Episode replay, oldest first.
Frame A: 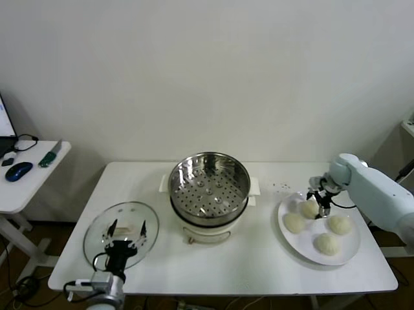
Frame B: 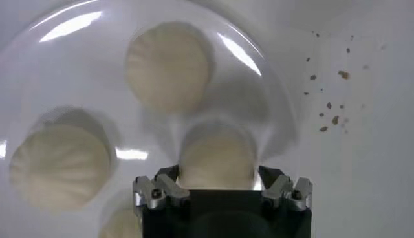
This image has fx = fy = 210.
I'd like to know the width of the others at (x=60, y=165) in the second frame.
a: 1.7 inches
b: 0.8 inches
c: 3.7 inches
c: 3.7 inches
